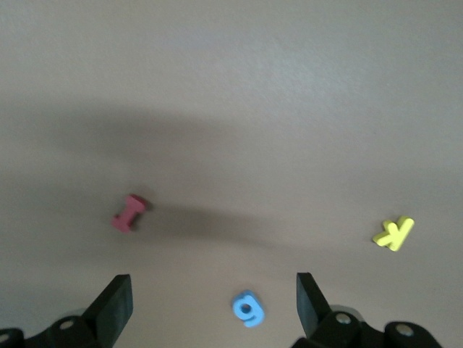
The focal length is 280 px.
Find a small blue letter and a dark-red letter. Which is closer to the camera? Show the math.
Small blue letter: pixel (247, 307), depth ≈ 26.7 cm
Dark-red letter: pixel (129, 212), depth ≈ 23.2 cm
Depths: 23.2 < 26.7
Closer to the camera: dark-red letter
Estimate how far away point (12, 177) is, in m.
0.225
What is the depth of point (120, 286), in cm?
13.4
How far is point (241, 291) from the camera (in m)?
0.266
